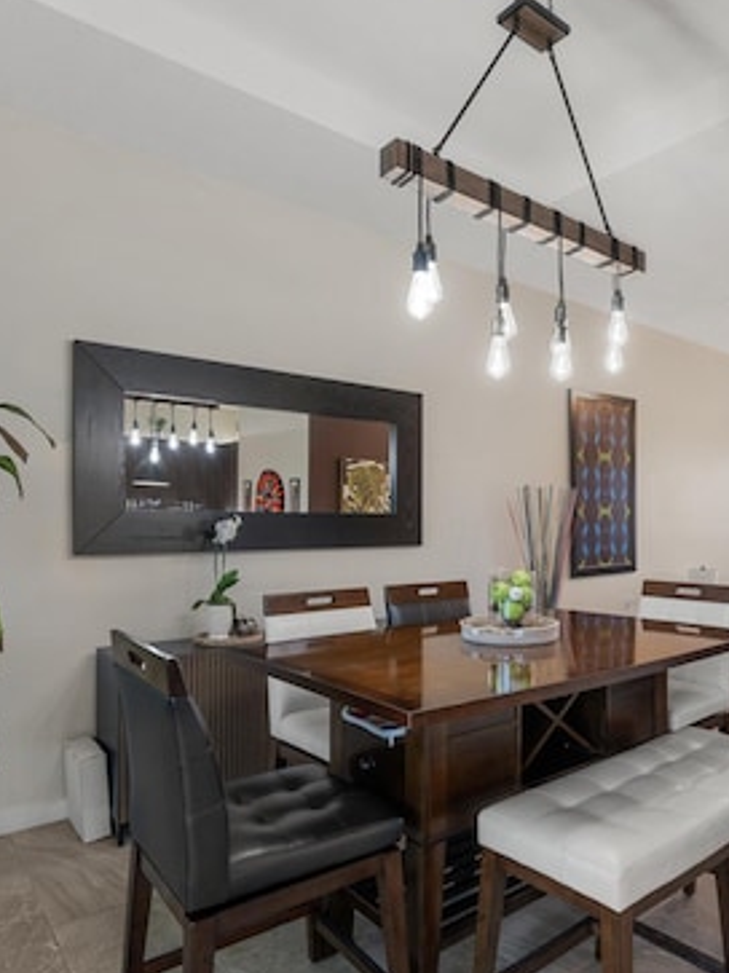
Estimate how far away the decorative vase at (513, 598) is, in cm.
242.8
